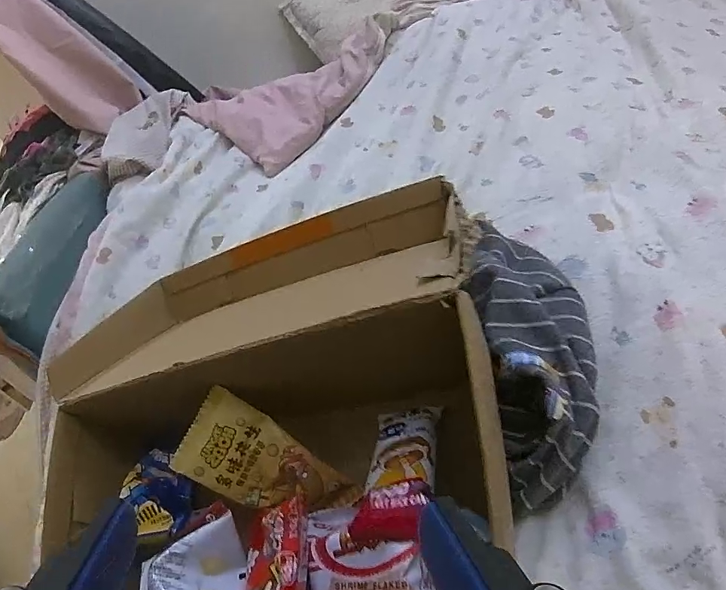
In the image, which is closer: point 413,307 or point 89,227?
point 413,307

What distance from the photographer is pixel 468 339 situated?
187 mm

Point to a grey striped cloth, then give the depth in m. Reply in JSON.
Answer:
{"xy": [544, 372], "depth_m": 0.232}

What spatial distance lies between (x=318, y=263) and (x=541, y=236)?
0.192 m

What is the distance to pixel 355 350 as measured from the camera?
23.4cm

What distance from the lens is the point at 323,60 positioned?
50.30 inches

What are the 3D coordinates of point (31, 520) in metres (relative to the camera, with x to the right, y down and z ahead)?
(-1.116, 0.735, 1.140)

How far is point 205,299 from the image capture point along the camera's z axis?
42.1 cm

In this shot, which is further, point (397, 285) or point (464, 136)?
point (464, 136)

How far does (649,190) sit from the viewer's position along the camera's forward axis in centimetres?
34.5

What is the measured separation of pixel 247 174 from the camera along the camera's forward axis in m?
0.745

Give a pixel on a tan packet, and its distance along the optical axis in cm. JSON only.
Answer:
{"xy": [250, 454], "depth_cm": 25.3}

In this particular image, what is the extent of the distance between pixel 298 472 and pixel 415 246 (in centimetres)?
19.6

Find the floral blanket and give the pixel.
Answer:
[672, 146]

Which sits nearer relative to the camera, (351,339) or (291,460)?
(351,339)

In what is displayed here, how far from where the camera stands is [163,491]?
269mm

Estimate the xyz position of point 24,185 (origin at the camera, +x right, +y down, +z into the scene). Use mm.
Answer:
(-662, -260, 746)

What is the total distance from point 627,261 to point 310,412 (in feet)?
0.860

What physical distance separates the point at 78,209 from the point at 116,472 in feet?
1.868

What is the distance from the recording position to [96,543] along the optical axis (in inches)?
2.98

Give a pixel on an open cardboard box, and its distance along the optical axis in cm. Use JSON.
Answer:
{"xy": [484, 409], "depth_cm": 17.0}
